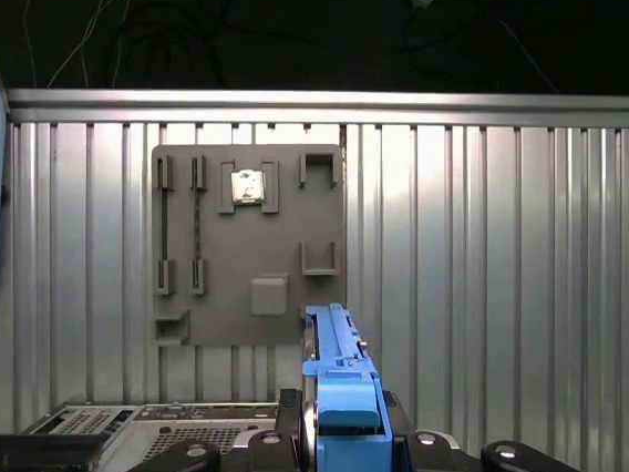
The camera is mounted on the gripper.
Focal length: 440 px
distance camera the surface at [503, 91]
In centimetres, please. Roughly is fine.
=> 137 centimetres
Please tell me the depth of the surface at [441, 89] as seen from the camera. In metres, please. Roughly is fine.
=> 1.36 metres
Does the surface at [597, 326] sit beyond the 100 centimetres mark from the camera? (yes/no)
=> no
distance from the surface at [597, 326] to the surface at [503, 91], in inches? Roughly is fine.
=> 42 inches
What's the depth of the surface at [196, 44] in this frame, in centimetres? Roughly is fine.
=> 132 centimetres
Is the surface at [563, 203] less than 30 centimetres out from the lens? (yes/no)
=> no
